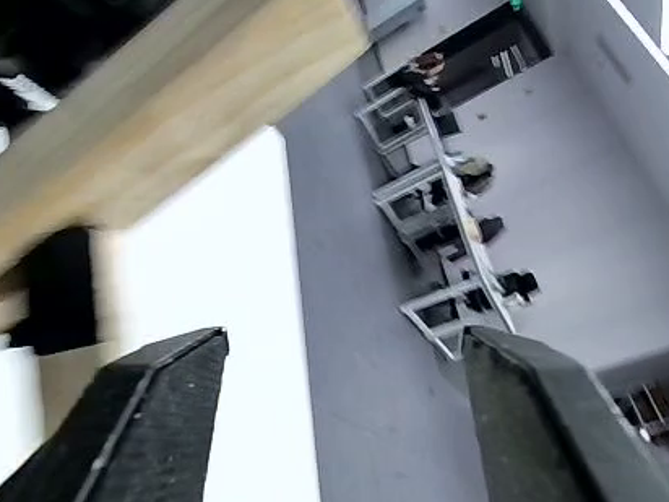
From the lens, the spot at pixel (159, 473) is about 0.07 metres away.
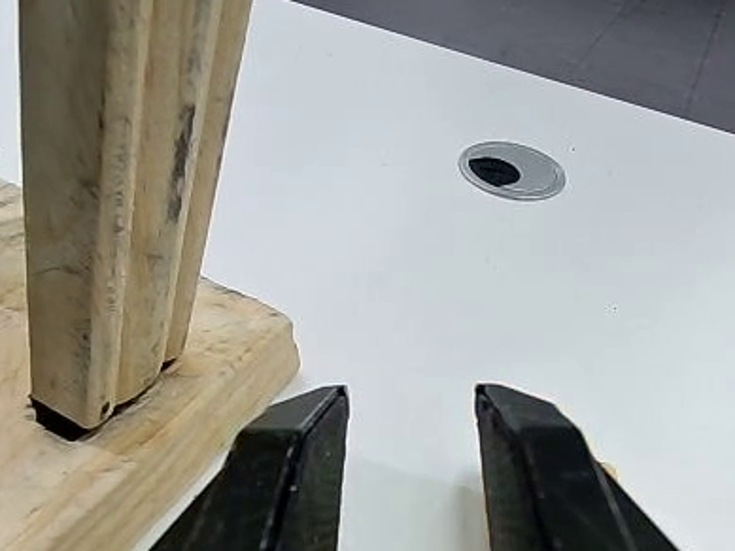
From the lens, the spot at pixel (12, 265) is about 0.20 metres away.
